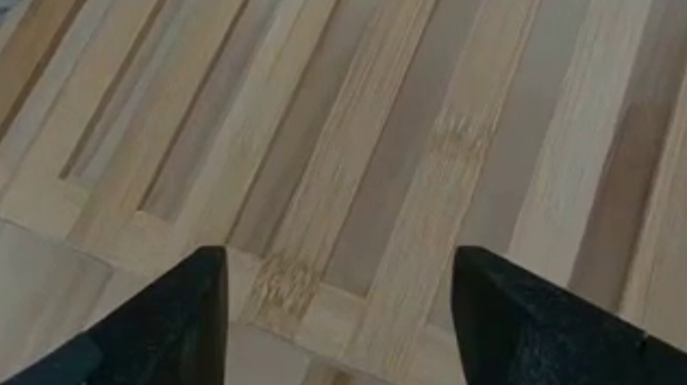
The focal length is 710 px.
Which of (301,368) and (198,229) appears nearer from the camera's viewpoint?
(198,229)

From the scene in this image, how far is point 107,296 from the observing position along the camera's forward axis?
1.183ft

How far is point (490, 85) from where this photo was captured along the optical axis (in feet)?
0.61

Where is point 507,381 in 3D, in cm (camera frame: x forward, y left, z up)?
(8.9, -2.0, -2.3)

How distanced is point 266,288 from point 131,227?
4.1cm

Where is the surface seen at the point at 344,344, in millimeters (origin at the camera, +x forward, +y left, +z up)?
(166, 0, -35)

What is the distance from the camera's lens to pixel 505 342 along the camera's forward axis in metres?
0.09

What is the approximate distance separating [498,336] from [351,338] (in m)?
0.08

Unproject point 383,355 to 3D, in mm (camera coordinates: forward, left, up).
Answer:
(164, -9, -37)

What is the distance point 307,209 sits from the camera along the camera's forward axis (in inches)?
7.07

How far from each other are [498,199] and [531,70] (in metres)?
0.04

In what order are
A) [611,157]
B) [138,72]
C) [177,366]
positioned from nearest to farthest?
1. [177,366]
2. [611,157]
3. [138,72]

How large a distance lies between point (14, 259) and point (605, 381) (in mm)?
370

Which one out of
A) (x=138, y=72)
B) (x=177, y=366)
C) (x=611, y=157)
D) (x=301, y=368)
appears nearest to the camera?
(x=177, y=366)

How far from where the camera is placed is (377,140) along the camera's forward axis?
0.18 m

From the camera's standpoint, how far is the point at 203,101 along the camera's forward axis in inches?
7.75

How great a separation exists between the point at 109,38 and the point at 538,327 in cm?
16.9

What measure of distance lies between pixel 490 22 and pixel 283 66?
2.26 inches

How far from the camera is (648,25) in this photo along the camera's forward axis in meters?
0.19

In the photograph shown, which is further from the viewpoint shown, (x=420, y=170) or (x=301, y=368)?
(x=301, y=368)

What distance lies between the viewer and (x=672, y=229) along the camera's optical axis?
168 mm

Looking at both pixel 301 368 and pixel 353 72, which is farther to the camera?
pixel 301 368

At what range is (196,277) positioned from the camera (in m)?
0.09
